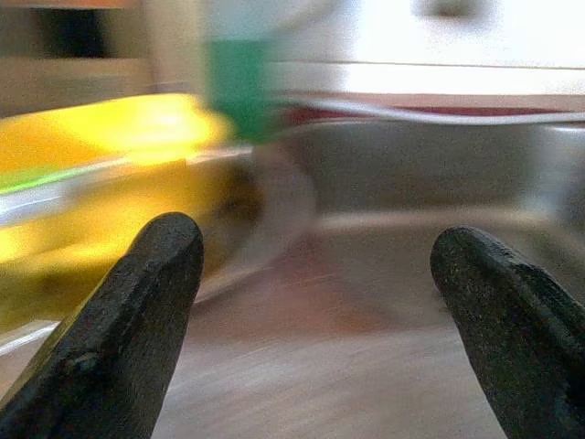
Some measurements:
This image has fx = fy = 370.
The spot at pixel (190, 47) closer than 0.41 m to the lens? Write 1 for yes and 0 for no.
1
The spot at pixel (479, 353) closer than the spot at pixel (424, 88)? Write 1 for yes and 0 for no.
1
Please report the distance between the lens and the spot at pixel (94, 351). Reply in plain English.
0.056 m or so.
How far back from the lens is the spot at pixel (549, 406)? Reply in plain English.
0.063 m from the camera.
